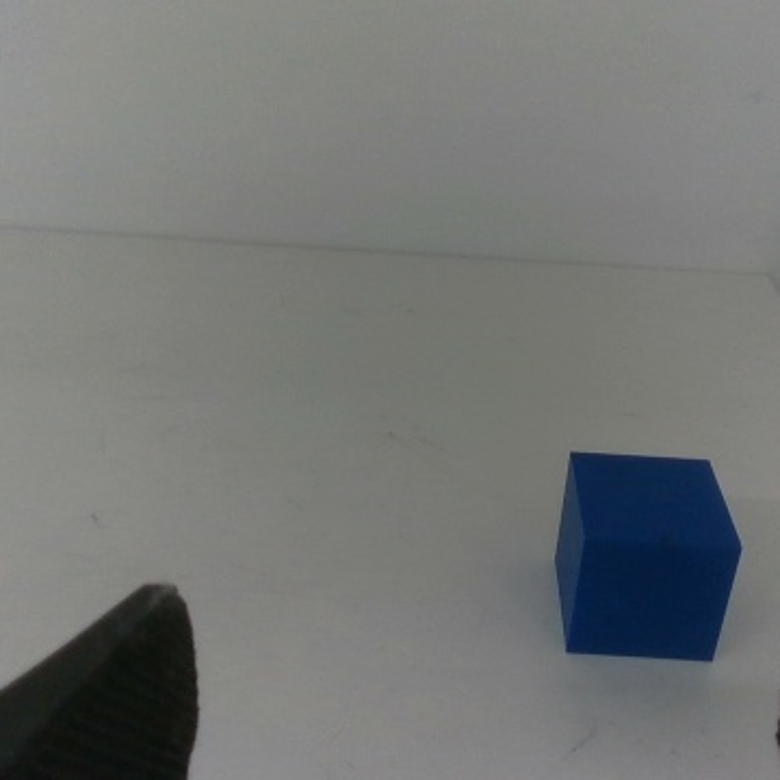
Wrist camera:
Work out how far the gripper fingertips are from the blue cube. 205 millimeters
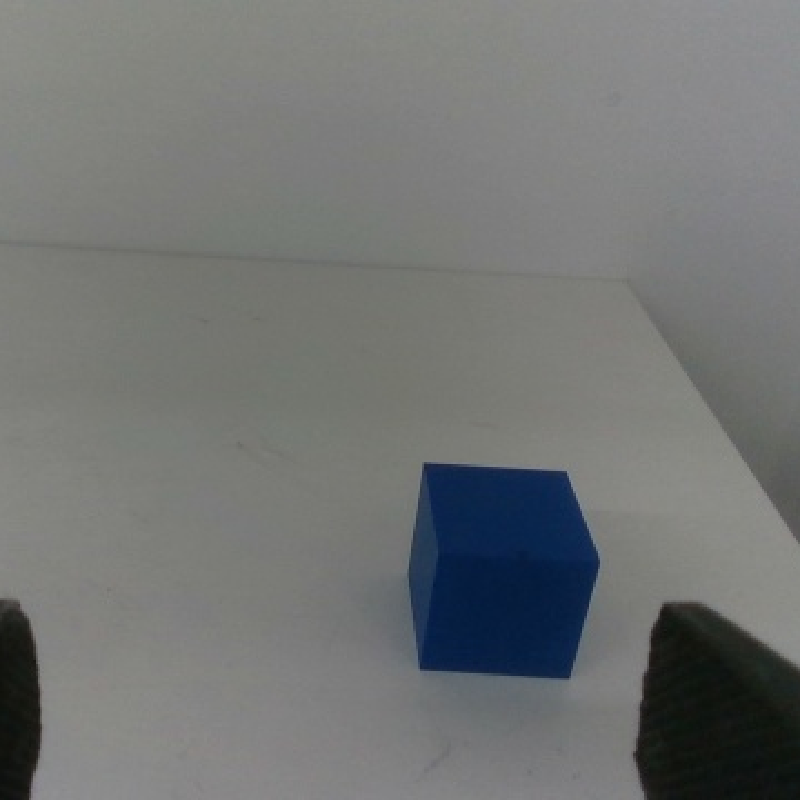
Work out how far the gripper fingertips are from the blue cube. 206 millimeters
